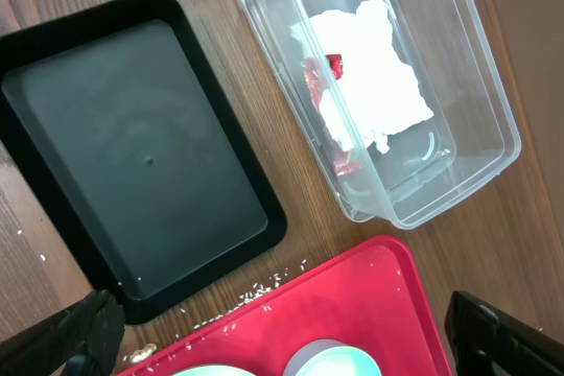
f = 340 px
In the wrist camera view, aligning the jaws with the black tray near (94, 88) takes a move of 0.185 m to the left and 0.016 m up.
The approach-axis offset between the TCP and the black tray is 0.267 m.
